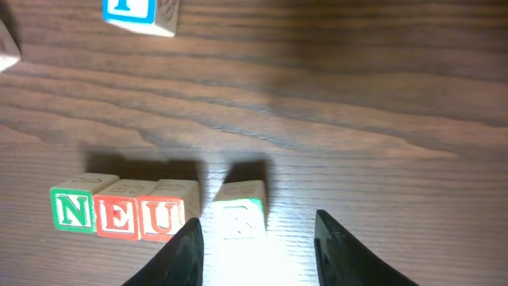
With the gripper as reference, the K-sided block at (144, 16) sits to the left.
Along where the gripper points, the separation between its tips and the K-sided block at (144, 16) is 8 centimeters.
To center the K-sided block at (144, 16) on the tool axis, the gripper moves 6 centimeters left and 8 centimeters up.
